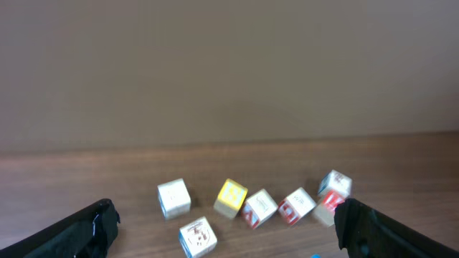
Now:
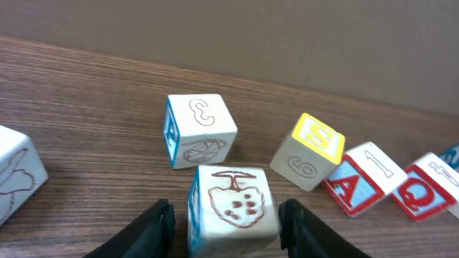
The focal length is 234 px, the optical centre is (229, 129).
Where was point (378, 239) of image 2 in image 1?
[267, 237]
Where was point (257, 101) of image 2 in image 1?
[210, 164]
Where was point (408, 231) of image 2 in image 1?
[286, 231]
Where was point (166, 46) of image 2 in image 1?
[154, 144]
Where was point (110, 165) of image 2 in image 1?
[137, 222]
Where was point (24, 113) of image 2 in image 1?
[94, 203]
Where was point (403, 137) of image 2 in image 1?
[305, 167]
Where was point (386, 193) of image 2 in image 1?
[262, 219]
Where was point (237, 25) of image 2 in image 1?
[191, 130]
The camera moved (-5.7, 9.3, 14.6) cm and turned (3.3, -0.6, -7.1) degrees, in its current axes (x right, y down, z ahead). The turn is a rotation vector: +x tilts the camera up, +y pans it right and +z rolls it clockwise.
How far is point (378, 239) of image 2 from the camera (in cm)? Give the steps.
Match in image 1: (267, 237)
Lens distortion: small
Corrected for the turn = (267, 237) rotated by (-3.3, 0.6, 7.1) degrees = (256, 258)
Shift in x = 256 - 378 = -122 px
Pixels from centre = 256 - 229 = 27 px
Depth = (focal length * move right - pixels from centre * move ahead) / shift = (234 * (-5.7) - 27 * 14.6) / (-122) = (-1333.8 - 394.2) / (-122) = -1728 / (-122) = 14.2 cm
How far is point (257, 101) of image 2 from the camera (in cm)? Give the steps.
Match in image 1: (210, 164)
Lens distortion: small
Corrected for the turn = (210, 164) rotated by (-3.3, 0.6, 7.1) degrees = (207, 175)
Shift in y = 175 - 101 = 74 px
Pixels from centre = 175 - 129 = 46 px
Depth = (focal length * move down - pixels from centre * move ahead) / shift = (234 * 9.3 - 46 * 14.6) / 74 = (2176.2 - 671.6) / 74 = 1504.6 / 74 = 20.3 cm
